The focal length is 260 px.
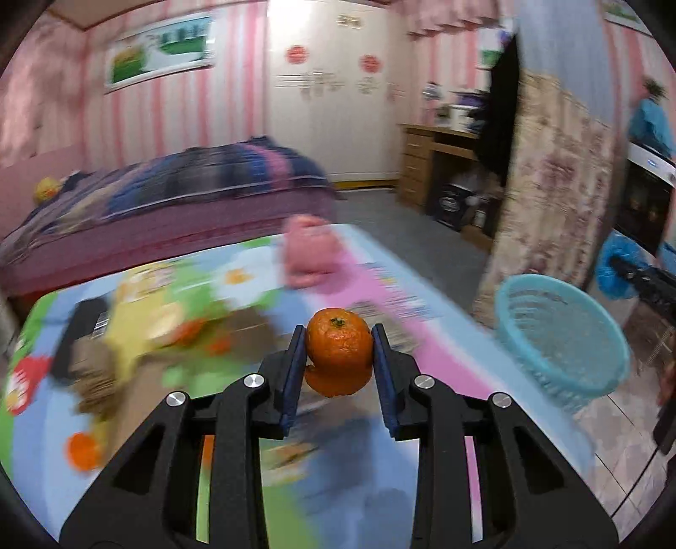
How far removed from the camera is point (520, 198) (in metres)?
0.635

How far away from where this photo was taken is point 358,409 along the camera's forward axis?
7.83 inches

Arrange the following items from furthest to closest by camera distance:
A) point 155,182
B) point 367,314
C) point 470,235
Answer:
point 470,235 > point 155,182 > point 367,314

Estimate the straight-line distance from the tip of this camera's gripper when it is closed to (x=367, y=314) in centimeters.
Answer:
15.6

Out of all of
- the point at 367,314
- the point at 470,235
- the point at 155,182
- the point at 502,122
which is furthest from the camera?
the point at 470,235

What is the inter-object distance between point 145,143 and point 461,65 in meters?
3.307

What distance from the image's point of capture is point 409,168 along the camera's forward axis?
206.6cm

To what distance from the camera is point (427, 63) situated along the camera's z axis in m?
2.011

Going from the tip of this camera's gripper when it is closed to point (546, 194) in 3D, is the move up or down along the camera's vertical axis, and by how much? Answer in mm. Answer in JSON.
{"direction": "up", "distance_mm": 258}

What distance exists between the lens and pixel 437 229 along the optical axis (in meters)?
1.817

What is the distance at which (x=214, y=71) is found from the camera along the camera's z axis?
6.388 ft

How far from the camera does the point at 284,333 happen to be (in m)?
0.274

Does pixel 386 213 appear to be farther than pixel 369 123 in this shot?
No

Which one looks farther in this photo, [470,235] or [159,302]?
[470,235]

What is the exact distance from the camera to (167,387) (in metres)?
0.196

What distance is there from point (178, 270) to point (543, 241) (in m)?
1.046

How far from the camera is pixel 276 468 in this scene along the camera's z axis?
150 mm

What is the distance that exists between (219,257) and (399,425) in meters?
0.394

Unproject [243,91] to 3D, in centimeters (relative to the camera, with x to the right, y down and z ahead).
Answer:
(-102.6, -192.4, 221.6)

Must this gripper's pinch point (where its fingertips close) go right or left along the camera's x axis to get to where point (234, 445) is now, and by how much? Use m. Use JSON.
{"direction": "left", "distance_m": 0.024}

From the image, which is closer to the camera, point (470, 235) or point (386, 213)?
point (470, 235)

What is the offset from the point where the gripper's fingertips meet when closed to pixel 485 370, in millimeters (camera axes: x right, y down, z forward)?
(153, 71, 95)

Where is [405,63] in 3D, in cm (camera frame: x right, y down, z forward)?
(74.1, -224.4, 212.9)

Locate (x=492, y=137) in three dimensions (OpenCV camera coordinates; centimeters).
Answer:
(86.7, -73.4, 114.0)

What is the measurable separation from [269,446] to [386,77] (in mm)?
2974

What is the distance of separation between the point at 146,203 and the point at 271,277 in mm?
860

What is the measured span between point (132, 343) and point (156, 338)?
0.053 m
